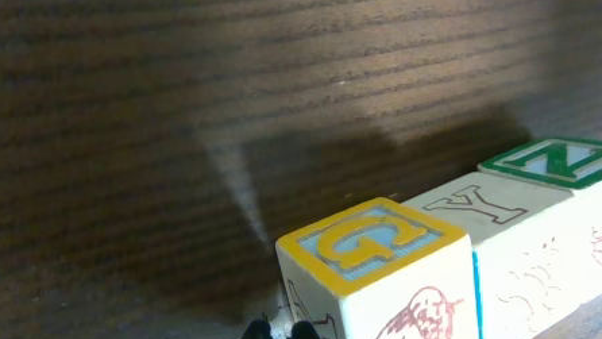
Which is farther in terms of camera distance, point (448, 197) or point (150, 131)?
point (448, 197)

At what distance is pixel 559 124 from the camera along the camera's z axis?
137 mm

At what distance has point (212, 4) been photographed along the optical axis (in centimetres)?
8.2

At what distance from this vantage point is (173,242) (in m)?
0.087

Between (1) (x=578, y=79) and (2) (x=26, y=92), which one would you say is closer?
(2) (x=26, y=92)

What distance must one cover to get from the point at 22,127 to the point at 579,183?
0.110 meters

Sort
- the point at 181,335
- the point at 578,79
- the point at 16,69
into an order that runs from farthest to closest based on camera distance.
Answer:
the point at 578,79 → the point at 181,335 → the point at 16,69

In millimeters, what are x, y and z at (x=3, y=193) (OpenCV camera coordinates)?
(-50, 4, 71)

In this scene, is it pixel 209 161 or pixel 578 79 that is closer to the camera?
pixel 209 161

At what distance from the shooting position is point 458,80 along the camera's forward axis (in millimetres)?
114

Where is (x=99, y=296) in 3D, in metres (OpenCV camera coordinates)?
(-0.039, 0.024, 0.081)

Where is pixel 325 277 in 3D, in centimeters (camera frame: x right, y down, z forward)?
(0.4, 1.9, 7.7)

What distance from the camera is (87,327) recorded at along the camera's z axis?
81 mm

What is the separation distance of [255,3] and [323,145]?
0.107 feet

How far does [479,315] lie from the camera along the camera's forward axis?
3.37 inches

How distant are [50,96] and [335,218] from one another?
0.203ft

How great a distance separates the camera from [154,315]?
87 mm

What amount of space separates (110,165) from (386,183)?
0.210ft

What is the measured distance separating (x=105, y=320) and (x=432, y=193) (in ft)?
0.264

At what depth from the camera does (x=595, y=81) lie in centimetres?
14.2

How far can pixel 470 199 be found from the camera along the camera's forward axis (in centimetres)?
10.3

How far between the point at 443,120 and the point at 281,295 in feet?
0.197

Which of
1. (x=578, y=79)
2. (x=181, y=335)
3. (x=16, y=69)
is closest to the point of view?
(x=16, y=69)
